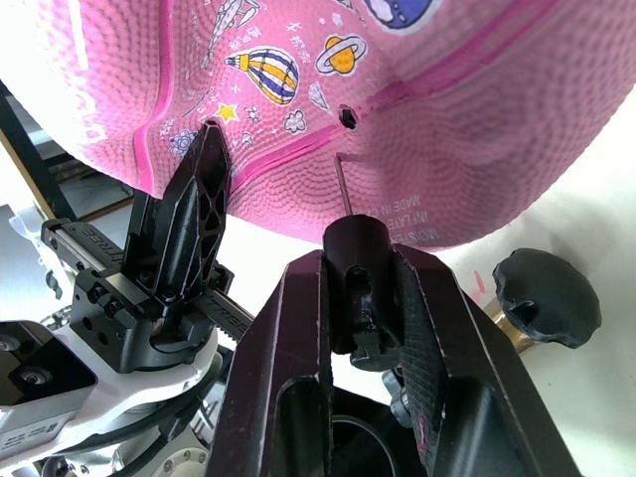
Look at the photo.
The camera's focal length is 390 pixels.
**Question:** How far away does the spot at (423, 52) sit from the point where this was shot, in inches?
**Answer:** Its depth is about 2.6 in.

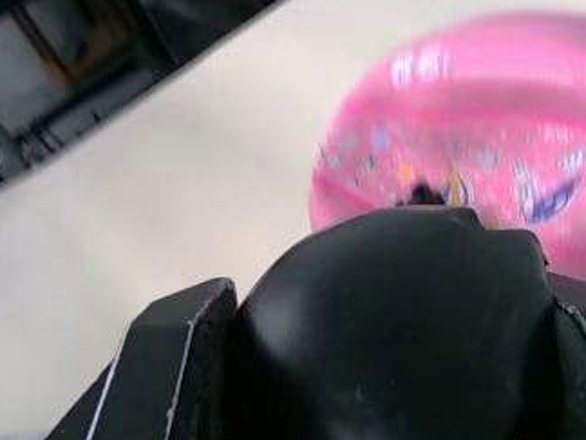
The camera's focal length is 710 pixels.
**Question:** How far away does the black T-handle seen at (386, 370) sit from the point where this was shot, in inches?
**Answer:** Its depth is about 3.0 in.

